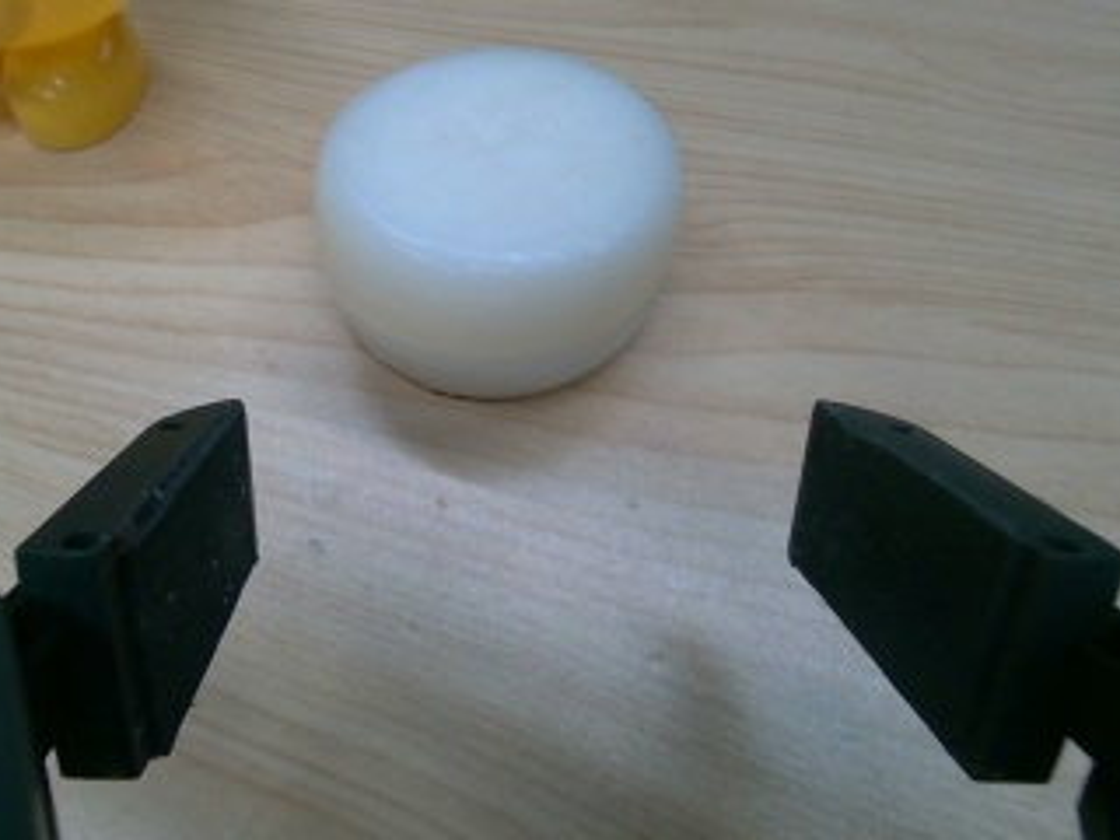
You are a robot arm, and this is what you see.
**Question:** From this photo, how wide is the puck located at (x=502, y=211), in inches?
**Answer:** 2.4 inches

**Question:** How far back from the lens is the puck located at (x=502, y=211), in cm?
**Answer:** 12.3 centimeters

